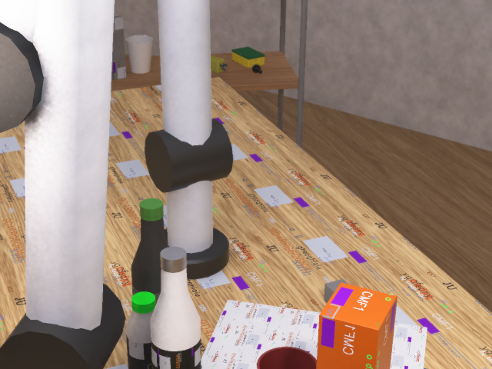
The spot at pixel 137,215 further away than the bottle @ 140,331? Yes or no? yes
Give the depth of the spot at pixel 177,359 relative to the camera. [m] 1.07 m
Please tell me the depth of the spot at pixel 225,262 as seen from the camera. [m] 1.44 m
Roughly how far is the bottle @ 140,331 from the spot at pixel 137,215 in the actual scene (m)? 0.49 m
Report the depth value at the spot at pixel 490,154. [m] 3.41 m
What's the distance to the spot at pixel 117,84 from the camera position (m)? 2.38 m
